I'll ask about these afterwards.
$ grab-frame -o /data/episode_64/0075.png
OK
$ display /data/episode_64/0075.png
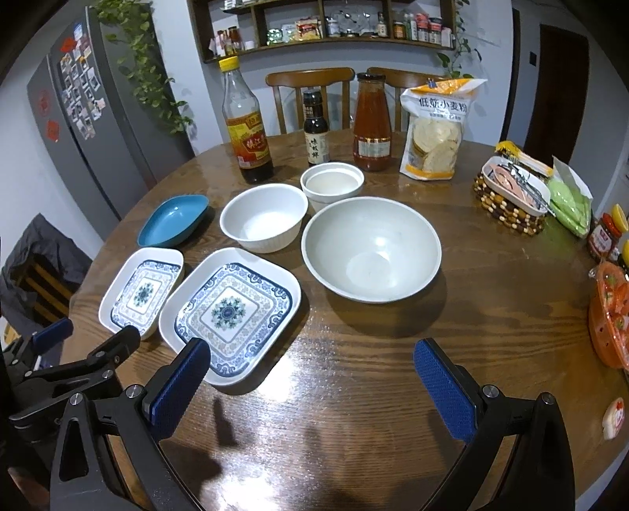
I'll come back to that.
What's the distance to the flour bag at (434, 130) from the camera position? 316 millimetres
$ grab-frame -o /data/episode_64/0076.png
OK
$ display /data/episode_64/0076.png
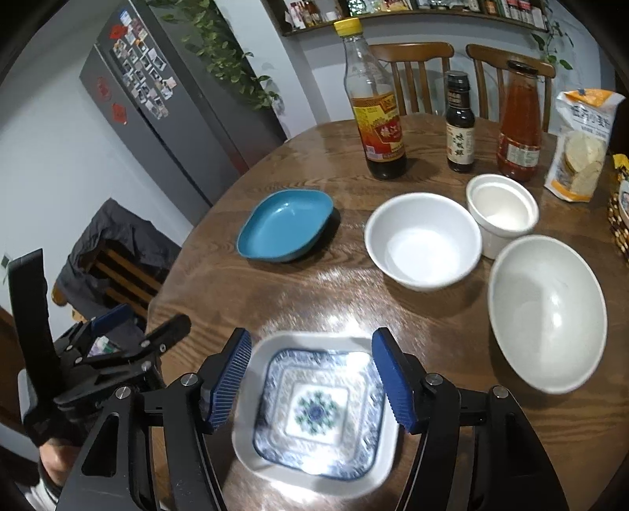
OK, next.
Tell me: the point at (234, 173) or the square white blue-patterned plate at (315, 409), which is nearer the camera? The square white blue-patterned plate at (315, 409)
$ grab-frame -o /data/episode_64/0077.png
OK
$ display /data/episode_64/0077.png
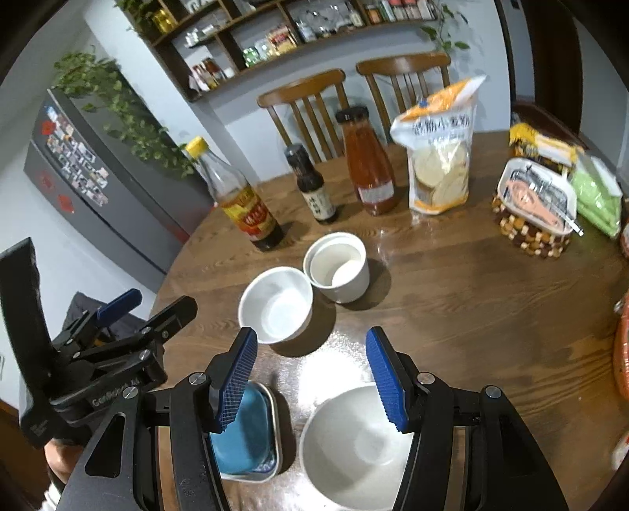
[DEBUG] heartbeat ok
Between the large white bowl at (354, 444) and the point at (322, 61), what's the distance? 1416 millimetres
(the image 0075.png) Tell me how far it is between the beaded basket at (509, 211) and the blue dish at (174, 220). 592 millimetres
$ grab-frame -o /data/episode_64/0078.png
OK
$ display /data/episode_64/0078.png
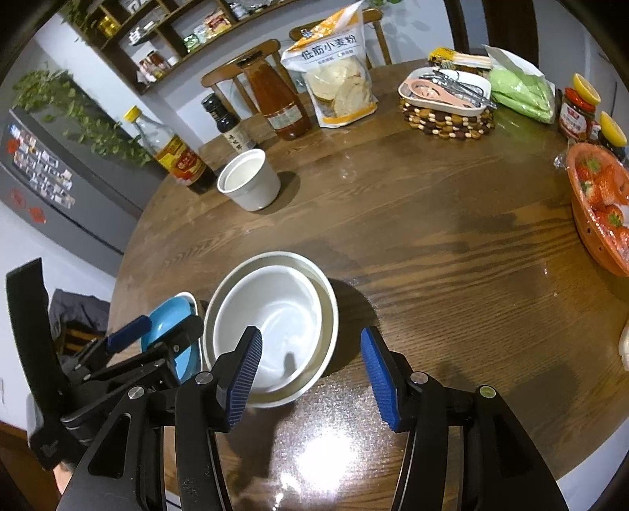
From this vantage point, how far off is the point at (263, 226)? 339 millimetres
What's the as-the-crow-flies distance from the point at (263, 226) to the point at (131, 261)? 436 millimetres
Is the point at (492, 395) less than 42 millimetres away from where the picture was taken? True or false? False
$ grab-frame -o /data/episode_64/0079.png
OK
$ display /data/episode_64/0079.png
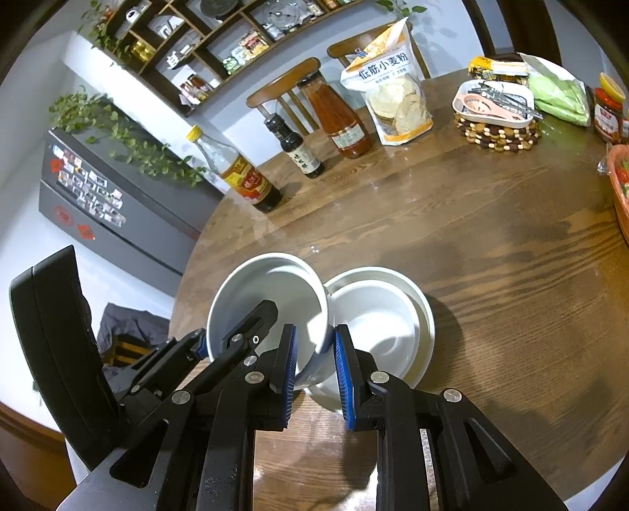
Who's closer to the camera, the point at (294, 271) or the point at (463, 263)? The point at (294, 271)
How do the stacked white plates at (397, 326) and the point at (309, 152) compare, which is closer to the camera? The stacked white plates at (397, 326)
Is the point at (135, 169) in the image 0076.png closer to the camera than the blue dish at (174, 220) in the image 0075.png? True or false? False
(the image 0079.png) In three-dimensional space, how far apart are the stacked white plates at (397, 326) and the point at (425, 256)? 94 millimetres
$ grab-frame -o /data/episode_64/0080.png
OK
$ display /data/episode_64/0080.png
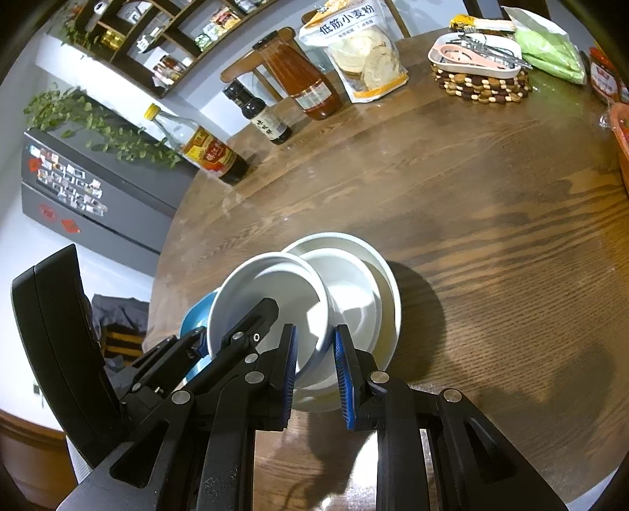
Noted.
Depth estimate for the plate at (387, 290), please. 156 millimetres
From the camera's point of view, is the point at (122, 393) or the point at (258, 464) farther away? The point at (258, 464)
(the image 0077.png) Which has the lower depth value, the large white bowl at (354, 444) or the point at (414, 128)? The large white bowl at (354, 444)
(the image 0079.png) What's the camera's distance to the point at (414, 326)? 184 millimetres
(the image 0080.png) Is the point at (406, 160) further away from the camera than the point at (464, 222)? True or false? True
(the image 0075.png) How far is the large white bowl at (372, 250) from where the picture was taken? 287 millimetres
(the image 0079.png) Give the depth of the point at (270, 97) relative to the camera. 1024 millimetres
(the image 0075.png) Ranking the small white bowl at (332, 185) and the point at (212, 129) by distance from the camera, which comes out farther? The point at (212, 129)
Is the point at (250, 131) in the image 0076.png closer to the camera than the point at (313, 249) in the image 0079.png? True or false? False
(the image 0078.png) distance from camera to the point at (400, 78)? 398 millimetres
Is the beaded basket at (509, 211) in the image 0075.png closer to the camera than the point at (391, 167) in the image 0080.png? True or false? False
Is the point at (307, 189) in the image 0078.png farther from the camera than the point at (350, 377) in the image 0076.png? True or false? True
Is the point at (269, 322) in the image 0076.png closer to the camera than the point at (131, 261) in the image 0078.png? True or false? True
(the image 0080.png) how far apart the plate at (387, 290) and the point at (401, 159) 182 millimetres
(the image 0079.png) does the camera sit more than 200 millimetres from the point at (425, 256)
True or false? True
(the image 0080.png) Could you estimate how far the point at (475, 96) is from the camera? 207 millimetres
